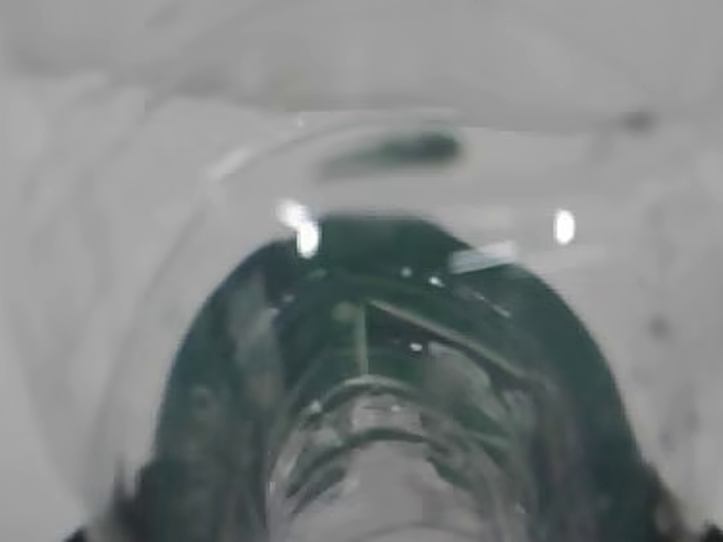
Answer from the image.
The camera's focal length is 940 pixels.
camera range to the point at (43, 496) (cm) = 24.1
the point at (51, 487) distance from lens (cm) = 24.3
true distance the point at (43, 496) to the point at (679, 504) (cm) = 16.6
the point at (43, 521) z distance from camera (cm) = 23.4
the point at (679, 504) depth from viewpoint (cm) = 25.9
